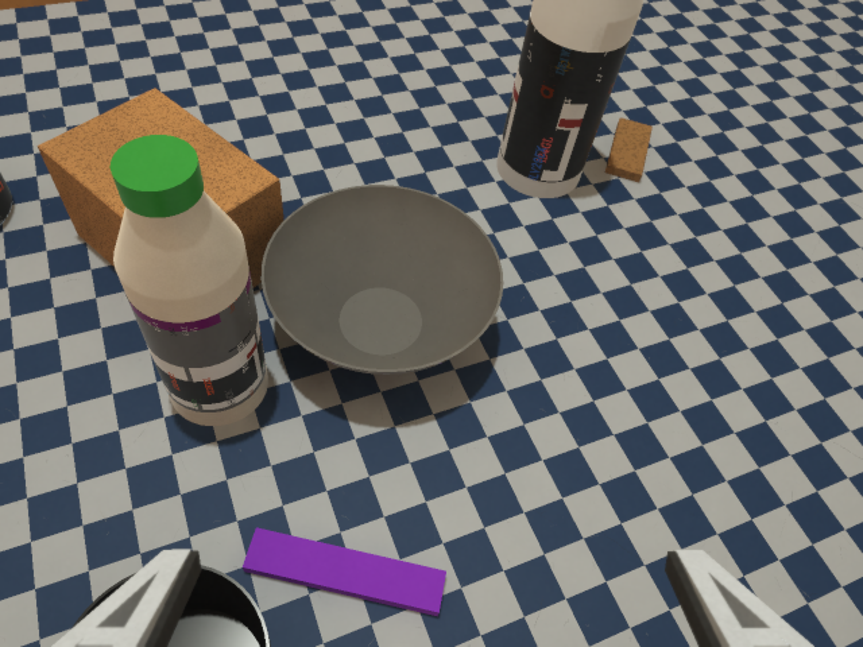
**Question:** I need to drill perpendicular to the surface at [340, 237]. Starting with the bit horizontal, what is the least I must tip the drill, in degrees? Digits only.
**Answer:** 41

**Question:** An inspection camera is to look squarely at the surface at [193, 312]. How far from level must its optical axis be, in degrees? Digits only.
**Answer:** 0

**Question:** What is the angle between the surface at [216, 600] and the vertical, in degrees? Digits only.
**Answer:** 8

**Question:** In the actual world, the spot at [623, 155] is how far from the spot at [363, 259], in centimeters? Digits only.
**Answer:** 22

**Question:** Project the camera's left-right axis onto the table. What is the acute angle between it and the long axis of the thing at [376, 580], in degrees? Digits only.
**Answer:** 11

